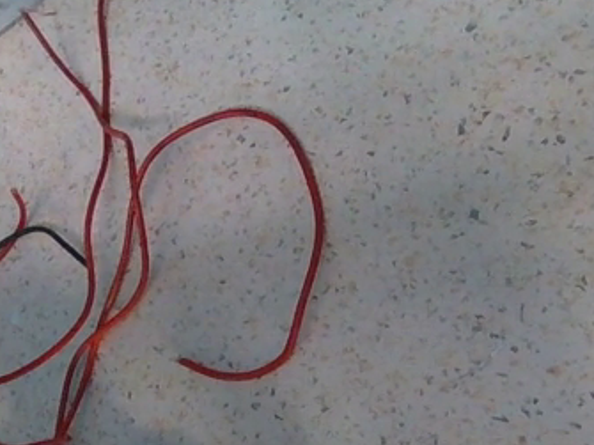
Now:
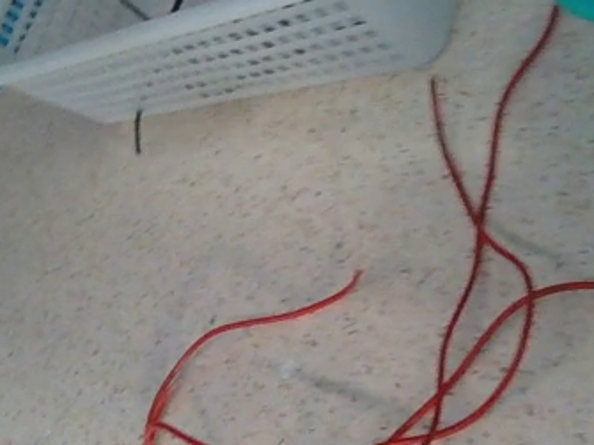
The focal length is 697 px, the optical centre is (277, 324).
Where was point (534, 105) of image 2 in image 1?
[121, 0]
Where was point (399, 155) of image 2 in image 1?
[42, 90]
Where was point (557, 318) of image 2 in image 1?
[181, 169]
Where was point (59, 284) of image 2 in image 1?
out of view
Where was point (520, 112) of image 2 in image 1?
[113, 11]
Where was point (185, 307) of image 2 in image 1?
out of view
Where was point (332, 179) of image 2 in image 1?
[2, 137]
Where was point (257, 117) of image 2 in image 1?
out of view
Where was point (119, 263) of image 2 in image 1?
out of view
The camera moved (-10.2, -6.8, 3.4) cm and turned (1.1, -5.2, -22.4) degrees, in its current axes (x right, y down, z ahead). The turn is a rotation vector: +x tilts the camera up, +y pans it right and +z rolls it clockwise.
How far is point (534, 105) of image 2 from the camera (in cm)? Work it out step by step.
Same point in image 1: (121, 0)
Lens distortion: small
Corrected for the turn = (121, 0) rotated by (-1.1, 5.2, 22.4) degrees = (315, -4)
Shift in x = 315 - 534 = -219 px
Pixels from centre = 315 - 277 = 38 px
Depth = (focal length × move right - pixels from centre × move ahead) / shift = (697 × (-10.2) - 38 × 3.4) / (-219) = (-7109.4 - 129.2) / (-219) = -7238.6 / (-219) = 33.1 cm
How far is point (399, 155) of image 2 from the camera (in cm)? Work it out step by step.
Same point in image 1: (42, 90)
Lens distortion: small
Corrected for the turn = (42, 90) rotated by (-1.1, 5.2, 22.4) degrees = (211, 51)
Shift in x = 211 - 399 = -188 px
Pixels from centre = 211 - 277 = -66 px
Depth = (focal length × move right - pixels from centre × move ahead) / shift = (697 × (-10.2) - (-66) × 3.4) / (-188) = (-7109.4 - (-224.4)) / (-188) = -6885 / (-188) = 36.6 cm
